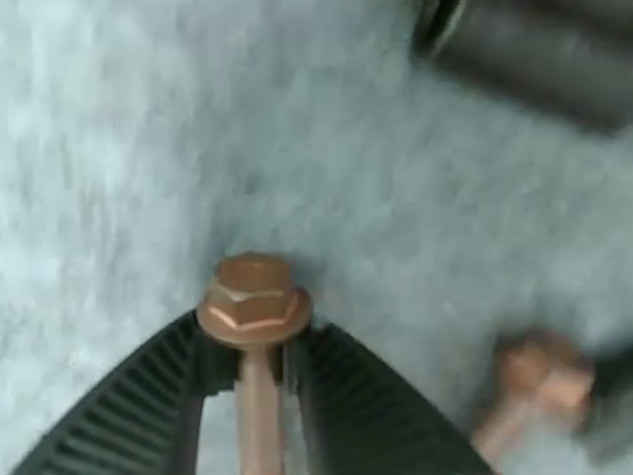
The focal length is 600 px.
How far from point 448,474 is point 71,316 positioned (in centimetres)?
8.1

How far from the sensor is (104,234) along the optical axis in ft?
0.38

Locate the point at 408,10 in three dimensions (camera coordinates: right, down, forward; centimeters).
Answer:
(1.5, -3.7, 9.8)

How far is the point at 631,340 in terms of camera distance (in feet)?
0.44

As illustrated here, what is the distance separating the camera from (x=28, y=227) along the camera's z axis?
0.11 metres

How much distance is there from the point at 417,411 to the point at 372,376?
0.036 feet

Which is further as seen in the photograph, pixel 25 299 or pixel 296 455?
pixel 296 455

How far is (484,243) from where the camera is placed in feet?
0.39

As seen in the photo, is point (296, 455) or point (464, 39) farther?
point (296, 455)

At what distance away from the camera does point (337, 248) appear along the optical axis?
0.12 metres

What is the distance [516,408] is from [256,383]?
0.05m

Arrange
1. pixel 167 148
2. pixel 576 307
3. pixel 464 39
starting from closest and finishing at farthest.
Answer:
1. pixel 464 39
2. pixel 167 148
3. pixel 576 307

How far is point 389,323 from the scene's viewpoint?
5.06 inches

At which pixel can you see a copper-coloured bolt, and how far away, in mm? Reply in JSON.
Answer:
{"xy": [253, 310], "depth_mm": 107}

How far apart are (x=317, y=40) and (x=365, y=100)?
13 millimetres

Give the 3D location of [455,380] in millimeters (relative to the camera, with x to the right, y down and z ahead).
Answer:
(31, 32, 137)

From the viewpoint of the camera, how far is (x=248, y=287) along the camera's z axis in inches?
4.25

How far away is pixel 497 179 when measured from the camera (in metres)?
0.11
